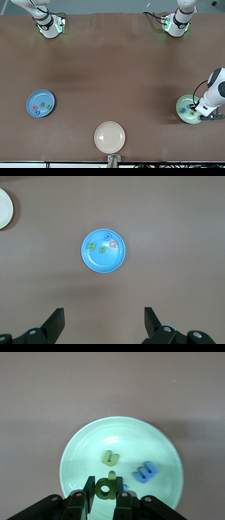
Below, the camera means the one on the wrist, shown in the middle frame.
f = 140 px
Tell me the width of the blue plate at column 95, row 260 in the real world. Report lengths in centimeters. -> 20.0
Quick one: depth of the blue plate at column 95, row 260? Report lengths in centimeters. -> 63.4
